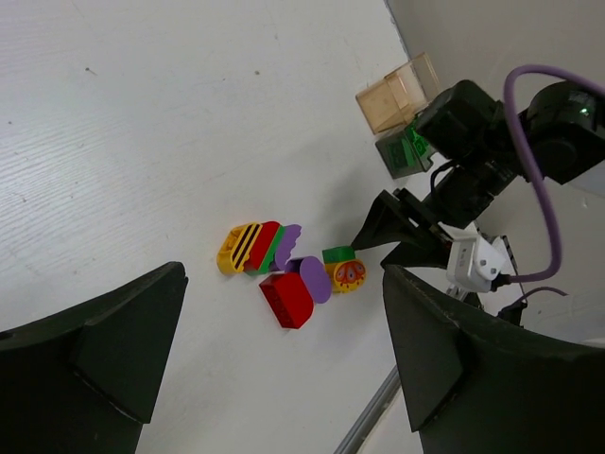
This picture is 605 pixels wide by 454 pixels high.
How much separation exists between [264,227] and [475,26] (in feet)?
2.07

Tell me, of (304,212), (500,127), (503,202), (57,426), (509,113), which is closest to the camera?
(57,426)

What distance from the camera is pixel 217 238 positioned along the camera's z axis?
1.380 ft

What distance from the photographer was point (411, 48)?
0.82 m

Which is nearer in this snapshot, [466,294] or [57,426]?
[57,426]

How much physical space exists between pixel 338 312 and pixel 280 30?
0.41 m

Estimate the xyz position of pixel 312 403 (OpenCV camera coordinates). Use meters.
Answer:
(0.022, 0.221, 0.472)

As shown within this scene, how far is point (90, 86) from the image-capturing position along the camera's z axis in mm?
356

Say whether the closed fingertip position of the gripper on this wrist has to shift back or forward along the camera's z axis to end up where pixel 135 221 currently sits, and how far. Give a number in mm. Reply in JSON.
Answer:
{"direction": "forward", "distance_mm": 217}

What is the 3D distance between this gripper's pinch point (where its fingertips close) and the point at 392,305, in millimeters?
45

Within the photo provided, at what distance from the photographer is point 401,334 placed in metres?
0.12

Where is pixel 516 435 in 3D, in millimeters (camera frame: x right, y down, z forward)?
(38, 35, 63)

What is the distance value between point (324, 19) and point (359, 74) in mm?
103

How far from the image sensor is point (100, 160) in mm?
354

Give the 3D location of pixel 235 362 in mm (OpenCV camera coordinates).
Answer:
(-66, 147, 413)

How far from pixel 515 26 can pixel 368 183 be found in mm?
426

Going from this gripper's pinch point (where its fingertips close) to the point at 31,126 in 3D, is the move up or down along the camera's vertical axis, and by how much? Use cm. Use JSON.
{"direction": "up", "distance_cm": 10.8}

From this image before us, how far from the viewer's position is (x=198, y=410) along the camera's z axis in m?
0.38

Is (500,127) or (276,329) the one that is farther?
(276,329)

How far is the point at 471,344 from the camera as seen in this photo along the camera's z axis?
74mm

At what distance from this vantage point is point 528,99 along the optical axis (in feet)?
2.37

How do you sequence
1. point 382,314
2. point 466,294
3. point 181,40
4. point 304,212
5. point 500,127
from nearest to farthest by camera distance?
1. point 500,127
2. point 181,40
3. point 304,212
4. point 382,314
5. point 466,294

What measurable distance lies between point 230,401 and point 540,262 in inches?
31.25

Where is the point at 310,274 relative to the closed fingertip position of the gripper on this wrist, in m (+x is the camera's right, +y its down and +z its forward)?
(0.024, 0.038, 0.309)

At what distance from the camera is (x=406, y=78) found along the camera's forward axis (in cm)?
69.9

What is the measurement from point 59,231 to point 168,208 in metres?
0.10
